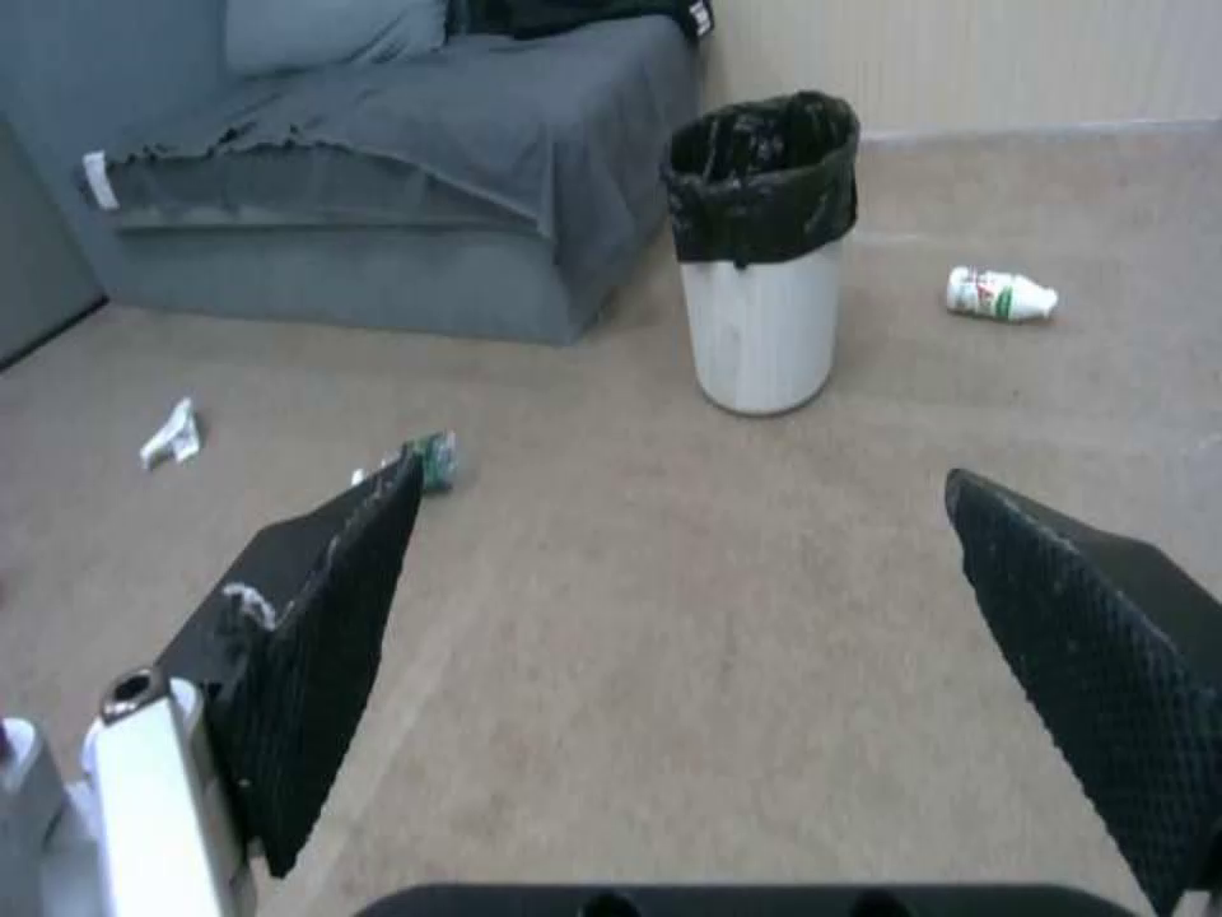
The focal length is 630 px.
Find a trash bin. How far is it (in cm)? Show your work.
Pixel: (761, 256)
Edge pixels: (680, 271), (840, 244)
Size in pixels = sqrt((840 - 680)^2 + (271 - 244)^2) = 162 px
Real size: about 19.7 cm
Distance = focal length * real size / size in pixels = 630 * 19.7 / 162 = 76.6 cm
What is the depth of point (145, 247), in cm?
148.2
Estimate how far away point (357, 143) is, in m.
1.04
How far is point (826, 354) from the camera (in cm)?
86.0
